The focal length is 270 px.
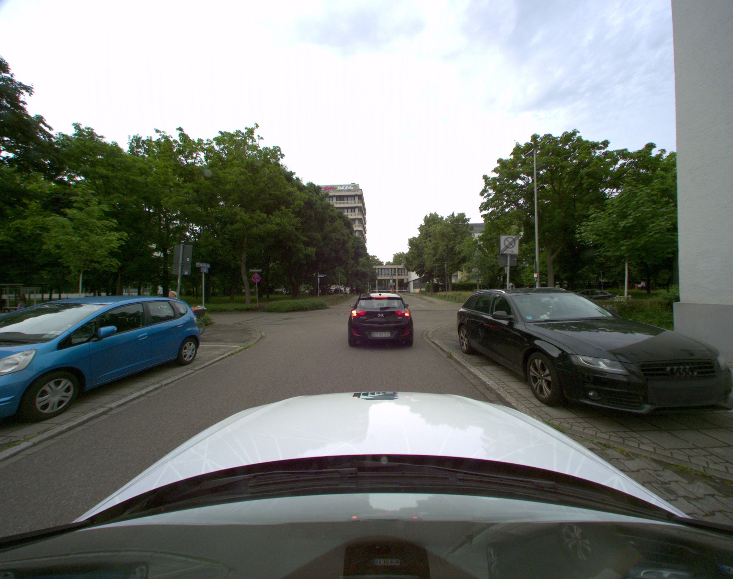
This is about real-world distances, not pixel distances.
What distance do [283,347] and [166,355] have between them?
8.89 ft

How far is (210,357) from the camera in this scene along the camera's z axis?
21.9 ft

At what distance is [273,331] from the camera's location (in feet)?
36.8

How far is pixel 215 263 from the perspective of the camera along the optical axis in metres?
27.1

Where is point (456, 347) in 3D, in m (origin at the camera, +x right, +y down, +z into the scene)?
(2.12, 1.48, 6.91)

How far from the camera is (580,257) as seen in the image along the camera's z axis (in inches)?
1076

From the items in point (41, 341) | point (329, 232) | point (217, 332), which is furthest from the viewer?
point (329, 232)

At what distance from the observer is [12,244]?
2660cm

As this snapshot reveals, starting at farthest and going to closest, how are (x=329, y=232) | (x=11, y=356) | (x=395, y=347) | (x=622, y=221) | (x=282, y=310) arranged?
(x=329, y=232) → (x=282, y=310) → (x=622, y=221) → (x=395, y=347) → (x=11, y=356)

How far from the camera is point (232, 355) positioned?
7072mm

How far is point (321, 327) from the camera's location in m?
11.7

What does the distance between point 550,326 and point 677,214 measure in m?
4.72

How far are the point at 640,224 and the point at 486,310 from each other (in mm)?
12627

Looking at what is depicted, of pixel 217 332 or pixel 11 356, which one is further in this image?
pixel 217 332

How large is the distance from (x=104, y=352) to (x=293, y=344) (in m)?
4.47

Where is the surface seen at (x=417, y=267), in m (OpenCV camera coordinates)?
(7.61, -3.41, 45.62)

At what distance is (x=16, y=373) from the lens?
3231mm

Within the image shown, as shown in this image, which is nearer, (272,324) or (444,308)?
(272,324)

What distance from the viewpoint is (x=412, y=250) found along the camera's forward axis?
1803 inches

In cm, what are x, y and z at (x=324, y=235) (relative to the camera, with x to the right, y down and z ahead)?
(-447, -499, 2619)

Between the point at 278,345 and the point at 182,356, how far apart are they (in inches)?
104

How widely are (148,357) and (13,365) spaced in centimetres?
167

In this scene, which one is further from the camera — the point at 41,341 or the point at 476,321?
the point at 476,321
